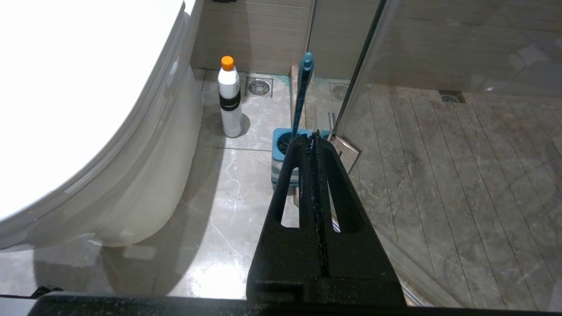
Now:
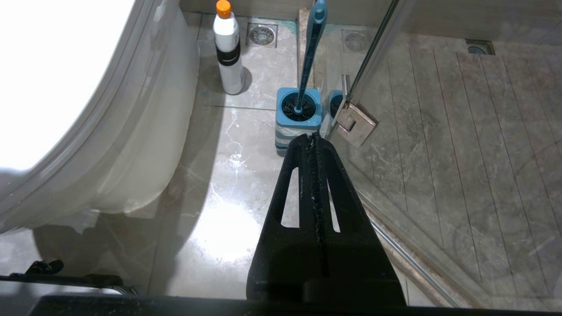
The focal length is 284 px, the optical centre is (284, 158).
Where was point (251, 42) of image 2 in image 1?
[249, 93]
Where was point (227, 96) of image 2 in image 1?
[227, 139]
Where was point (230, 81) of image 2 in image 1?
[230, 125]
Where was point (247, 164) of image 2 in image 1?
[245, 200]
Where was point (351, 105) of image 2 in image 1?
[337, 137]
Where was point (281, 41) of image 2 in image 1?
[276, 92]
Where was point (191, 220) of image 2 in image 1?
[190, 254]
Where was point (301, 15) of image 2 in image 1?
[293, 70]
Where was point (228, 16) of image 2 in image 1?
[231, 68]
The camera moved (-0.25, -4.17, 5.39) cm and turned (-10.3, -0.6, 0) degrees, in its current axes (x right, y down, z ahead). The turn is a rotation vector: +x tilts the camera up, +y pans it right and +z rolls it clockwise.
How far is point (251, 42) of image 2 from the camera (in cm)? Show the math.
In image 1: (249, 93)
Lens distortion: small
Corrected for the turn = (249, 93) rotated by (10.3, 0.6, 0) degrees = (250, 36)
Disparity in y = 36 - 42 = -6 px, too small to triangulate
Depth ~ 90.3 cm
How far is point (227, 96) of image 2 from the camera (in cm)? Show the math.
In image 1: (227, 139)
Lens distortion: small
Corrected for the turn = (227, 139) rotated by (10.3, 0.6, 0) degrees = (228, 87)
Disparity in y = 87 - 96 = -9 px, too small to triangulate
Depth ~ 82.5 cm
